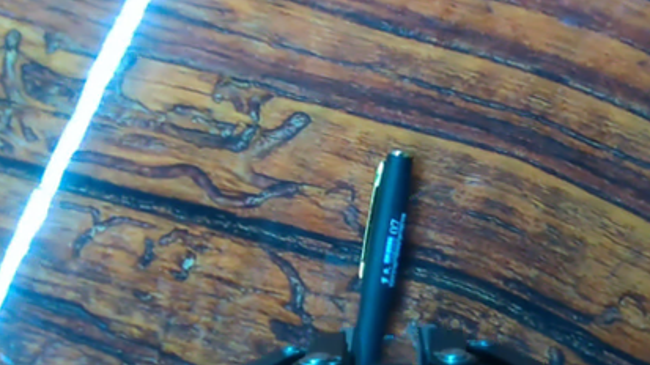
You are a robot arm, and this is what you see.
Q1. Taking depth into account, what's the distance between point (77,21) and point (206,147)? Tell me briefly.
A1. Straight-line distance, point (77,21) to point (206,147): 7.7 centimetres.

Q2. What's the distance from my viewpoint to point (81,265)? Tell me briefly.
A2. The camera depth at point (81,265) is 31.7 centimetres.

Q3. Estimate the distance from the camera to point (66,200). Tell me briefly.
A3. Point (66,200) sits 31.7 centimetres from the camera.

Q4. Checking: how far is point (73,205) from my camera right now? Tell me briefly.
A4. Point (73,205) lies at roughly 31.6 centimetres from the camera.

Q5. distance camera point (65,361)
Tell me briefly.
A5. Along the camera's viewing axis, point (65,361) is 32.0 centimetres out.

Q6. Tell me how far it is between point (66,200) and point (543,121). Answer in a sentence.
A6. Measured in 3D, the distance from point (66,200) to point (543,121) is 20.3 centimetres.

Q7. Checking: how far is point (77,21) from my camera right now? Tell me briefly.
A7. The z-distance from the camera to point (77,21) is 31.2 centimetres.

